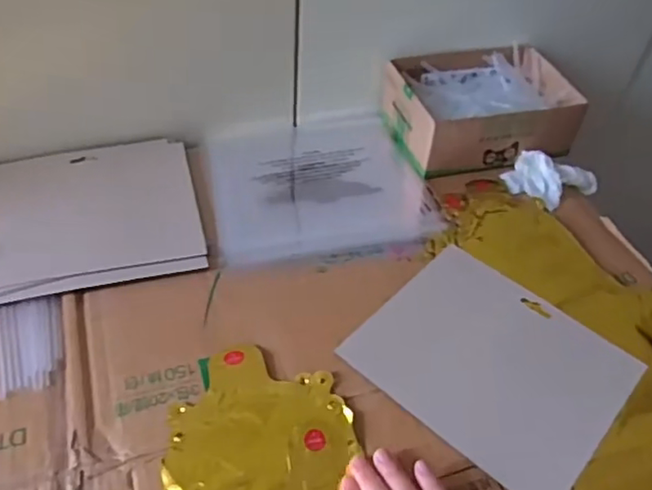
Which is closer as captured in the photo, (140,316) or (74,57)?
(140,316)

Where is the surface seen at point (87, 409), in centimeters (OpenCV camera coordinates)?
(-17.2, 11.9, 44.9)

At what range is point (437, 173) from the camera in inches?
25.35

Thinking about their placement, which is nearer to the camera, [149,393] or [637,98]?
[149,393]

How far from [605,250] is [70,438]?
0.502 metres

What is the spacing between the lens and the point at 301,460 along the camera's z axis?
16.75 inches

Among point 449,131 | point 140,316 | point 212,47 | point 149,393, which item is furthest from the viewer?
point 212,47

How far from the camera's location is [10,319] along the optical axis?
49.9 cm

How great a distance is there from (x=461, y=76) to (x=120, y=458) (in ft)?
1.771

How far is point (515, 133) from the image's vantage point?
0.647 metres

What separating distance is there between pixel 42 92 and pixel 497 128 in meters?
0.467

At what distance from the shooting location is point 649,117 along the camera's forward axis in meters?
1.453

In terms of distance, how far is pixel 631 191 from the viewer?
4.968ft

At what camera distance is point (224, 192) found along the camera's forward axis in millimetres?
610

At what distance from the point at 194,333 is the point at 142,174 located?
8.38 inches

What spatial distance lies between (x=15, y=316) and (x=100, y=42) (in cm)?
31.8

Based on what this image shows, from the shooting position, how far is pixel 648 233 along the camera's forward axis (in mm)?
1495

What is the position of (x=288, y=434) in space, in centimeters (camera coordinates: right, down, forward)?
(-2.7, 13.4, 43.5)

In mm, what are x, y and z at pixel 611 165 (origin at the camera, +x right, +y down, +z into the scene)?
(724, -201, 1549)

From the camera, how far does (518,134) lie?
649 millimetres

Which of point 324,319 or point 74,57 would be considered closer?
point 324,319

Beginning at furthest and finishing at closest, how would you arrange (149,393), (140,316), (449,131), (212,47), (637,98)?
(637,98) > (212,47) > (449,131) > (140,316) > (149,393)

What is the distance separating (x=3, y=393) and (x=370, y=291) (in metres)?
0.294
